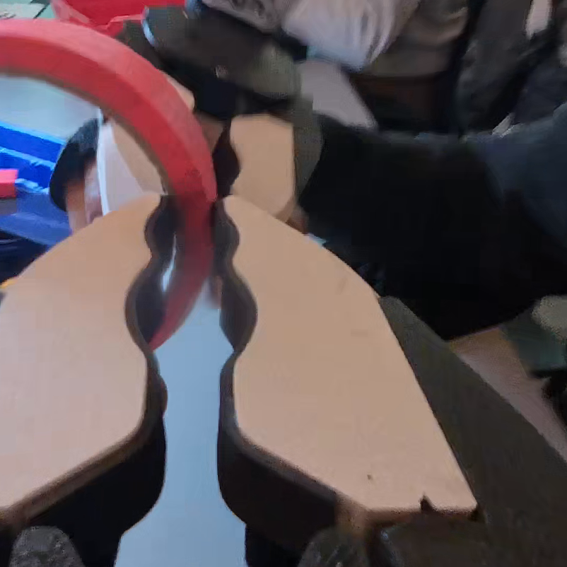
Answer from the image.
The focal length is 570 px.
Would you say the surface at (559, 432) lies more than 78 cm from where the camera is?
Nope.
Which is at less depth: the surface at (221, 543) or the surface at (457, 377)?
The surface at (457, 377).
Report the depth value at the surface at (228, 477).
Around 7.5 cm.
